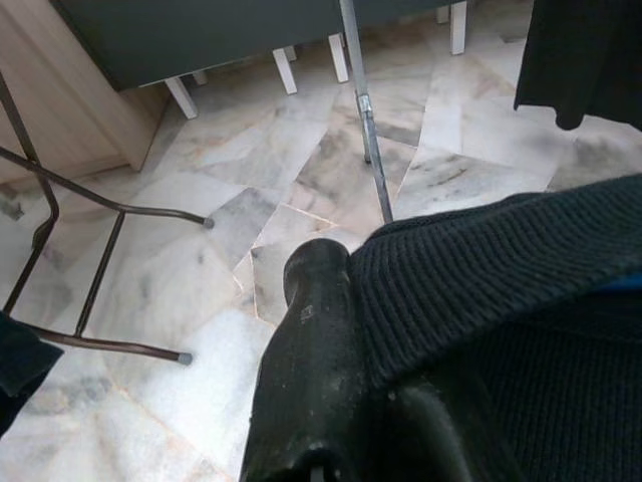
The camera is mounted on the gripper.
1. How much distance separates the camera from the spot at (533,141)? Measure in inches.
Approx. 40.6in.
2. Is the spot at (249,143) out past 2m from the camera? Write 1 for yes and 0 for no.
0
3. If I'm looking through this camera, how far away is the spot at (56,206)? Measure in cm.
Approx. 109.6cm.
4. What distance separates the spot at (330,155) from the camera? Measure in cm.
Approx. 118.7cm.
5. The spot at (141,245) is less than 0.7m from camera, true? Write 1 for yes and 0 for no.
0
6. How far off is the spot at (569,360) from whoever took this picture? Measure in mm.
Approx. 93mm.
